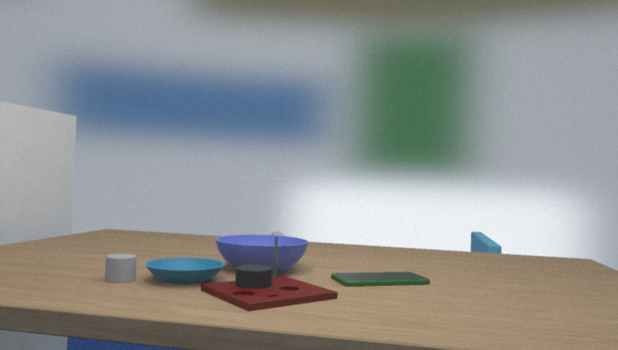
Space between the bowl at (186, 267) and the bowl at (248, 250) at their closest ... 2.4 centimeters
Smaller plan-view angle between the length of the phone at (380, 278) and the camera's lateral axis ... 17 degrees
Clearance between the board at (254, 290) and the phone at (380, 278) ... 6.2 centimeters
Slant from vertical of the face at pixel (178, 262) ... 37 degrees
